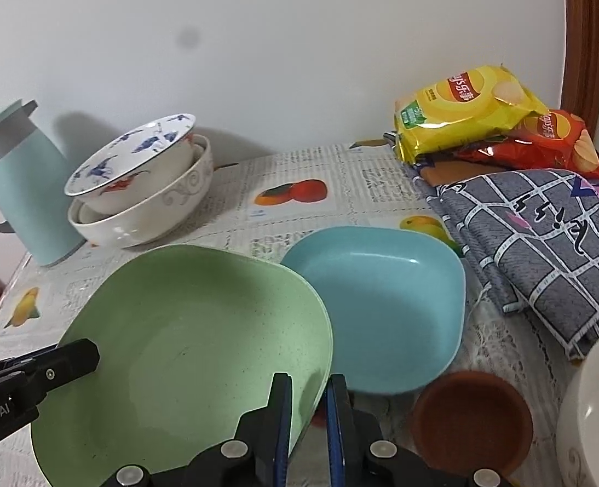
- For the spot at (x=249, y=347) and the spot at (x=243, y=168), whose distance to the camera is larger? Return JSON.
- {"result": "spot at (x=243, y=168)"}
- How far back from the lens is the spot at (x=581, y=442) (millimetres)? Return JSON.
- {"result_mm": 95}
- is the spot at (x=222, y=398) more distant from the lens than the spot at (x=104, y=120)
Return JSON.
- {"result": false}
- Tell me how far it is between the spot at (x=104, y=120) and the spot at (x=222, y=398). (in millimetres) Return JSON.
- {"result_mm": 469}
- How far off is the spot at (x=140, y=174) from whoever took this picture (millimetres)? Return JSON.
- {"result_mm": 308}
